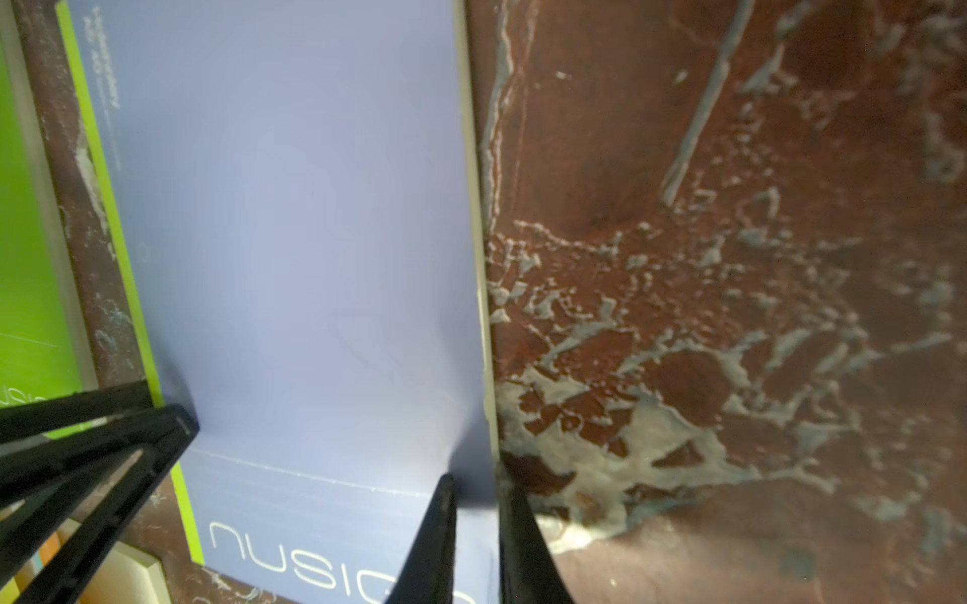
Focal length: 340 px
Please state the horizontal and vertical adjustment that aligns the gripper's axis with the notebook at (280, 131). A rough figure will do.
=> left 0.05 m; up 0.08 m
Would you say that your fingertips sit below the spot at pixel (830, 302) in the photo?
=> yes
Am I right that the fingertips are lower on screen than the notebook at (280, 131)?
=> yes
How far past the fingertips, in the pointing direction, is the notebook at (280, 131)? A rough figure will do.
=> 0.04 m
